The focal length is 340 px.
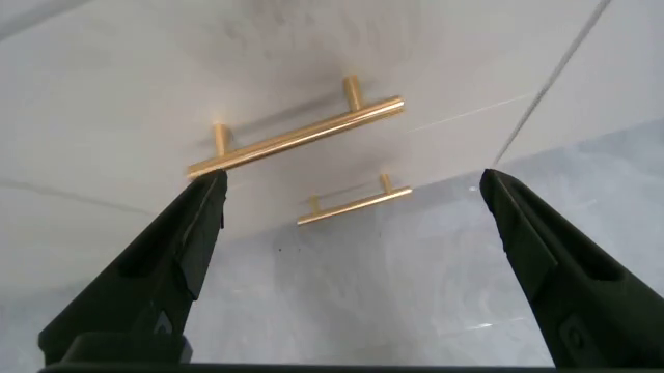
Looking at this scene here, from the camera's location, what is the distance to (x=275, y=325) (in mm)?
682

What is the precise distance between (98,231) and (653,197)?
0.815 metres

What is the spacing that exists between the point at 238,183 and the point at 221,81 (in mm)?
166

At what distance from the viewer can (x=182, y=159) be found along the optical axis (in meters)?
0.263

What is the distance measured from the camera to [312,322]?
662 millimetres

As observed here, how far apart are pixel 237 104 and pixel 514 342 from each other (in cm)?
60.4

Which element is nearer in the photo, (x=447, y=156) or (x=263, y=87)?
(x=263, y=87)

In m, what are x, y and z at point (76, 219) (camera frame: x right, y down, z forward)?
(-0.242, 0.032, 0.322)

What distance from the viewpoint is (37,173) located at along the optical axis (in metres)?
0.232

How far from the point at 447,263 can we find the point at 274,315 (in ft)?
1.168

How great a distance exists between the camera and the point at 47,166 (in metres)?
0.226

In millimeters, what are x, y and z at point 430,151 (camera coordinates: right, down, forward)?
(117, -39, 394)

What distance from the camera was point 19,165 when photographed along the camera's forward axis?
0.218m

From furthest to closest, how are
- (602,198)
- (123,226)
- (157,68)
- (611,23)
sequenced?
(602,198)
(123,226)
(611,23)
(157,68)

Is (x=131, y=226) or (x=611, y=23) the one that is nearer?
(x=611, y=23)

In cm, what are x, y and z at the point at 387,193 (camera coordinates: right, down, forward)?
(8.1, 1.1, 47.1)

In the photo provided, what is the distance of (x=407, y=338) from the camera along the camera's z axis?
612 mm

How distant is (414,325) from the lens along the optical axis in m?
0.612

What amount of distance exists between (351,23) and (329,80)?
4.6cm

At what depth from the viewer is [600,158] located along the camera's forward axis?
587 millimetres

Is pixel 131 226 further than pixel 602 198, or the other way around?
pixel 602 198

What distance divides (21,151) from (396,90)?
248 millimetres

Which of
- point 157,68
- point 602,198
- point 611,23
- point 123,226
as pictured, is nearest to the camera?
point 157,68
